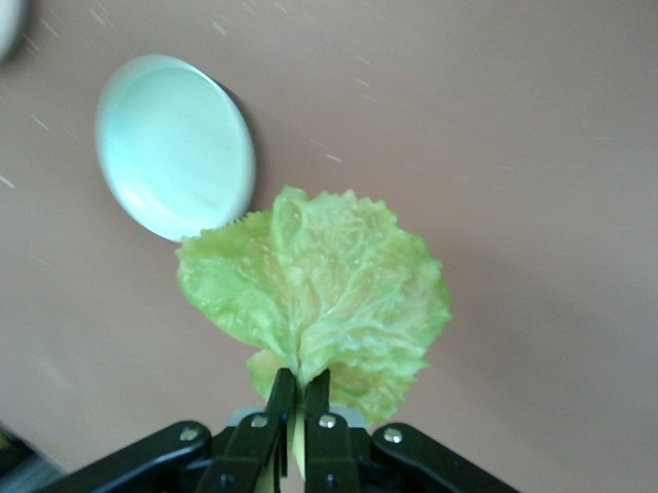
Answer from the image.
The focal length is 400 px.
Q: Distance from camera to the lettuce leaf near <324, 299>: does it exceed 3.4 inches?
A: yes
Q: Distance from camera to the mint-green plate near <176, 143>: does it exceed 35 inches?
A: no
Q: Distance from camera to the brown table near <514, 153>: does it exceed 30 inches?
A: no
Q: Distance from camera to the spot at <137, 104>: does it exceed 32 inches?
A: no
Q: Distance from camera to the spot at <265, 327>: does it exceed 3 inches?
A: yes
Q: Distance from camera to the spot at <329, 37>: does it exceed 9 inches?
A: yes
